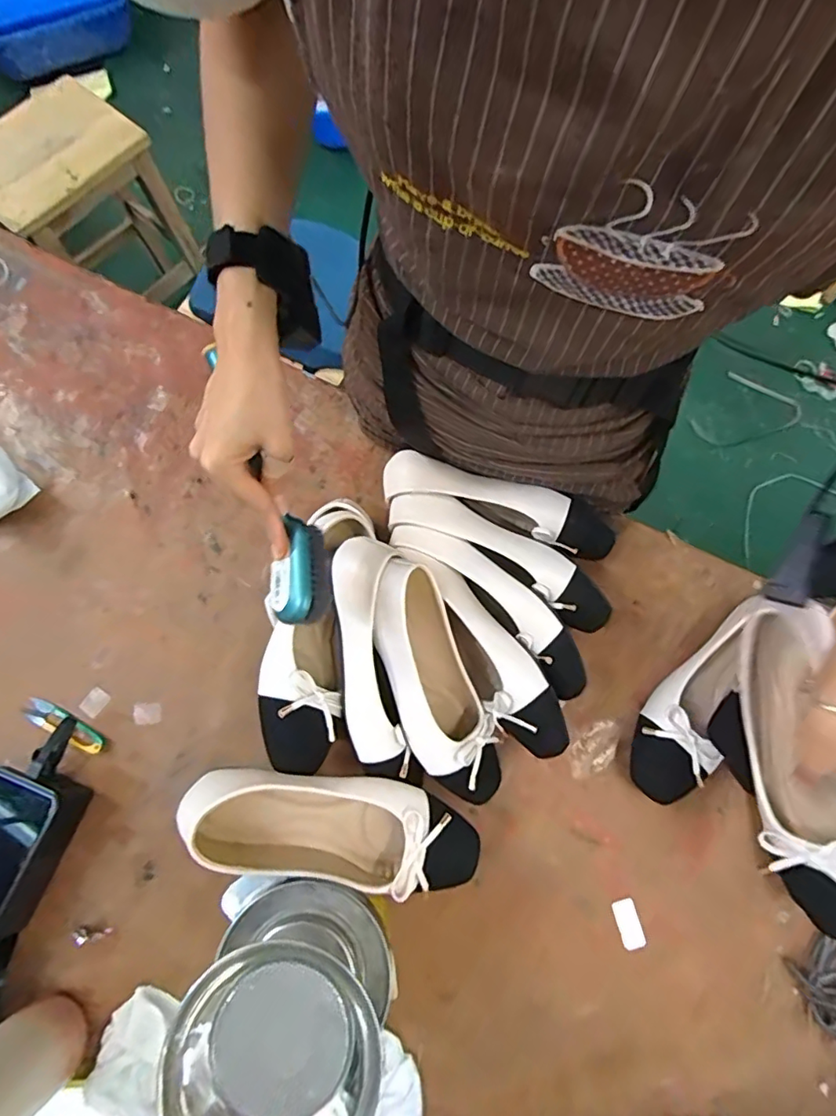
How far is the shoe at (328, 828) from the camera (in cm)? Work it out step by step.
Edges: (177, 809), (478, 856)
Actual span parallel to the image plane ≈ 26.3 cm
Span in pixels = √((478 − 177)² + (856 − 809)²) = 305 px
Focal length ≈ 530 px
Depth = focal length × actual span / span in pixels = 530 × 26.3 / 305 = 45.7 cm
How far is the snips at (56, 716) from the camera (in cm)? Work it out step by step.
Edges: (27, 704), (107, 749)
Actual span parallel to the image plane ≈ 9.5 cm
Span in pixels = √((107 − 27)² + (749 − 704)²) = 92 px
Depth = focal length × actual span / span in pixels = 530 × 9.5 / 92 = 54.7 cm
